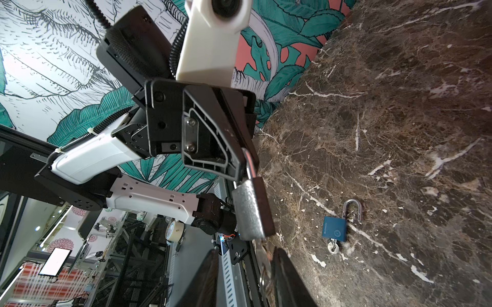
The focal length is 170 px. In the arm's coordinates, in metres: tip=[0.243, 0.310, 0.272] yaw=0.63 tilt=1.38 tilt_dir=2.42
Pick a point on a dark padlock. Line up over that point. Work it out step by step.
Dark padlock: pixel (251, 210)
Going straight down, the gripper lands: below the image
Gap right in the image ≈ 0.019 m
Gap up in the image ≈ 0.014 m
Image right, in the arm's axes = (cos(yaw), sin(yaw)) = (cos(0.63), sin(0.63)) = (0.808, 0.589)
Image up, in the arm's axes = (-sin(yaw), cos(yaw)) = (-0.589, 0.808)
Move = gap right × image right + gap up × image up = 0.019 × (0.808, 0.589) + 0.014 × (-0.589, 0.808) = (0.007, 0.023) m
Goal = tip + move = (0.243, 0.310) + (0.007, 0.023) = (0.250, 0.333) m
Distance to move = √(0.007² + 0.023²) = 0.024 m
Already lined up (within 0.02 m)? 0.024 ≥ 0.02, so no
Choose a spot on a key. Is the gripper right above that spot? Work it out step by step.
Key: pixel (264, 259)
Going straight down, the gripper lands: below the image
Gap right in the image ≈ -0.216 m
Gap up in the image ≈ 0.110 m
Image right, in the arm's axes = (cos(yaw), sin(yaw)) = (cos(0.63), sin(0.63)) = (0.808, 0.589)
Image up, in the arm's axes = (-sin(yaw), cos(yaw)) = (-0.589, 0.808)
Move = gap right × image right + gap up × image up = -0.216 × (0.808, 0.589) + 0.110 × (-0.589, 0.808) = (-0.239, -0.038) m
Goal = tip + move = (0.243, 0.310) + (-0.239, -0.038) = (0.004, 0.272) m
Distance to move = √((-0.239)² + (-0.038)²) = 0.242 m
Lined up (within 0.02 m)? 0.242 ≥ 0.02, so no
